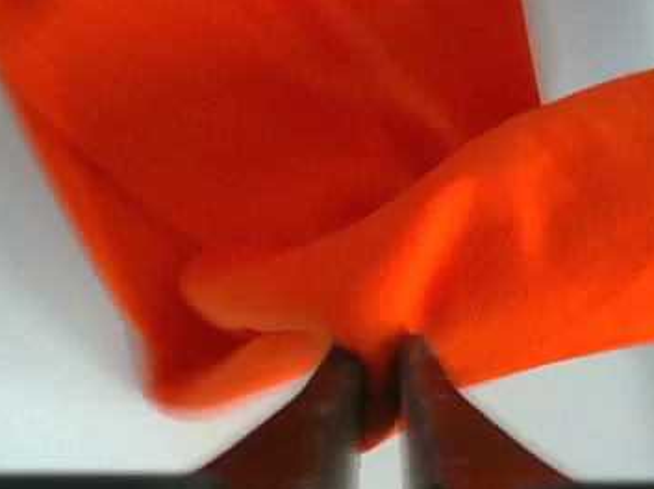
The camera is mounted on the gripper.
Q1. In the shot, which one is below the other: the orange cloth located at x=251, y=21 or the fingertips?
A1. The fingertips.

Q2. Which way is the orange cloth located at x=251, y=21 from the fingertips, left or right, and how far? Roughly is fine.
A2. 4cm to the left.

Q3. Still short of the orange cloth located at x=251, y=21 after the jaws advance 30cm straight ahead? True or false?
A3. False

